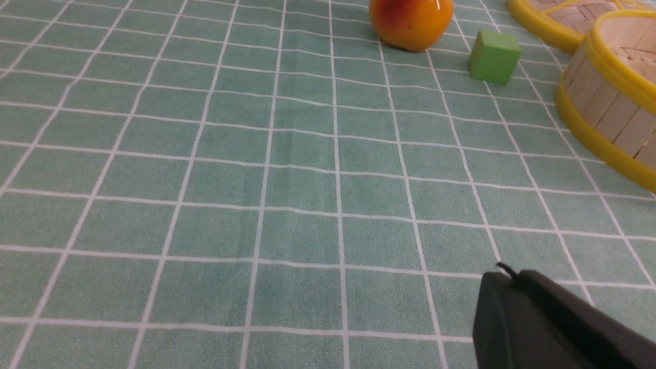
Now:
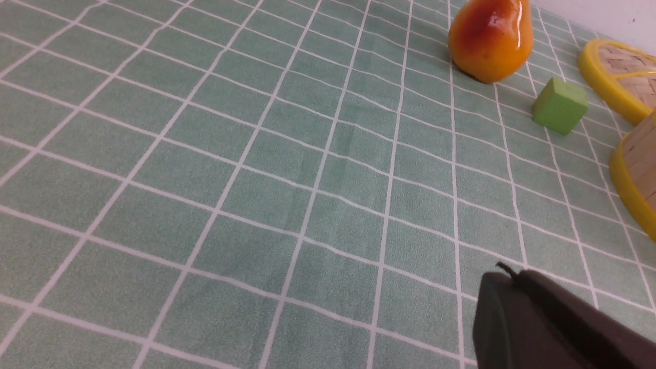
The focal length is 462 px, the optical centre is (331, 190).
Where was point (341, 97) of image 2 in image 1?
[272, 104]
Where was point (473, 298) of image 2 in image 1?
[440, 274]
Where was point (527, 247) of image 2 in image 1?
[485, 207]
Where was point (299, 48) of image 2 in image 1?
[221, 65]
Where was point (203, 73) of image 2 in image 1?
[125, 117]
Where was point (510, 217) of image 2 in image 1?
[464, 181]
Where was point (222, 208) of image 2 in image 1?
[169, 253]
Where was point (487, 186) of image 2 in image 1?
[435, 156]
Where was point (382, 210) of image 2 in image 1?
[334, 210]
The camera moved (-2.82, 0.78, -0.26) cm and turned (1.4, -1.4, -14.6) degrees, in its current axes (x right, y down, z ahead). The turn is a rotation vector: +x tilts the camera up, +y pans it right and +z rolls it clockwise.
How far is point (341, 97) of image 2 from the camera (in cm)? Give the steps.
Match in image 1: (272, 104)
Lens distortion: small
Without the rotation = (272, 104) rotated by (-1.4, 1.4, 14.6) degrees = (306, 105)
Shift in x = 306 - 341 = -35 px
Pixels from centre = 306 - 331 = -25 px
Depth = (focal length * move right - pixels from centre * move ahead) / shift = (462 * (-2.82) - (-25) * (-0.26)) / (-35) = (-1302.84 - 6.5) / (-35) = -1309.34 / (-35) = 37.4 cm
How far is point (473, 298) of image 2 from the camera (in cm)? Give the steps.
Match in image 1: (440, 274)
Lens distortion: small
Without the rotation = (440, 274) rotated by (-1.4, 1.4, 14.6) degrees = (426, 313)
Shift in x = 426 - 473 = -47 px
Pixels from centre = 426 - 331 = 95 px
Depth = (focal length * move right - pixels from centre * move ahead) / shift = (462 * (-2.82) - 95 * (-0.26)) / (-47) = (-1302.84 - (-24.7)) / (-47) = -1278.14 / (-47) = 27.2 cm
